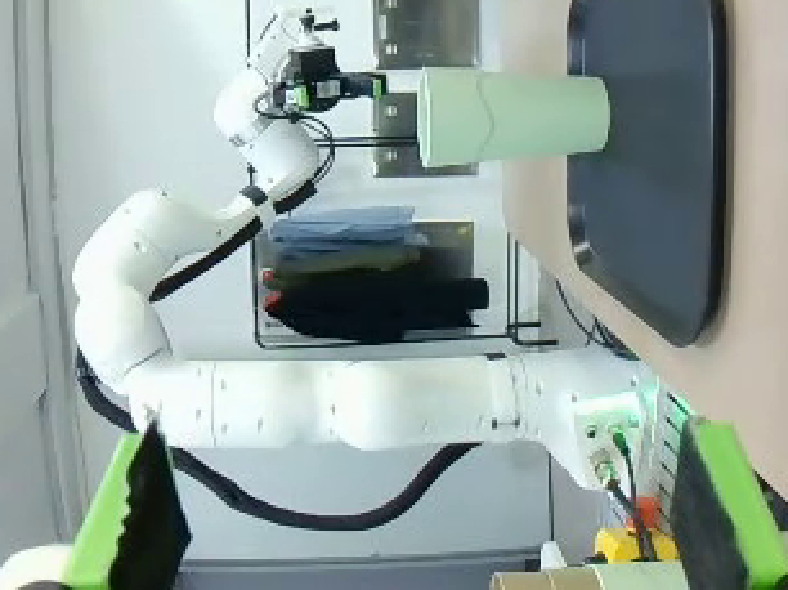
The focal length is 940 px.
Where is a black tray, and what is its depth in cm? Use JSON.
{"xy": [645, 21], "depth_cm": 67.2}
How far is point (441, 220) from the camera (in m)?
4.372
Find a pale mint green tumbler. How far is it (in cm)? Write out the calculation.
Position in the image: (480, 117)
Edge pixels: (513, 76), (513, 158)
Size in pixels = 158 - 76 = 82 px
Real size ~ 6.9 cm
Distance = focal length * real size / size in pixels = 940 * 6.9 / 82 = 79.1 cm
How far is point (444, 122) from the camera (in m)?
0.758
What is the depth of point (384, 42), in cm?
442.8
